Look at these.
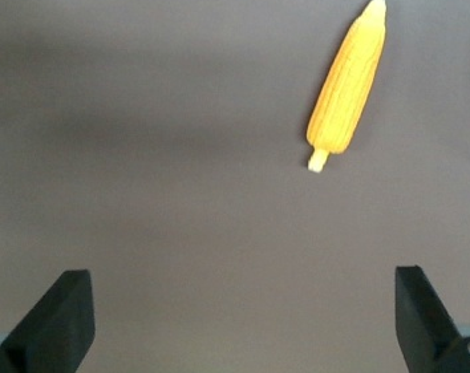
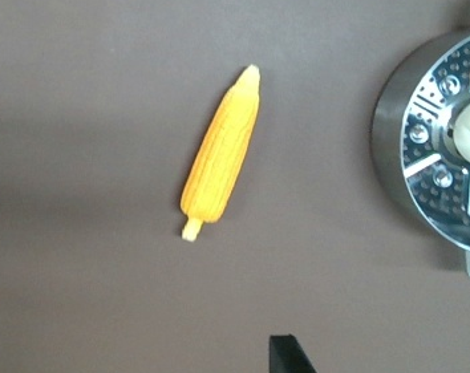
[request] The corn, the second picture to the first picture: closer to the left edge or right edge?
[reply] right edge
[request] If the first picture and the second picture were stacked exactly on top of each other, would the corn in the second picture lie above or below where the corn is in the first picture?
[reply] below
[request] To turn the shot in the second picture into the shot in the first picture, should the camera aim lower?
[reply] yes
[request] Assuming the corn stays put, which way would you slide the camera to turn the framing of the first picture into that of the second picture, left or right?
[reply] right
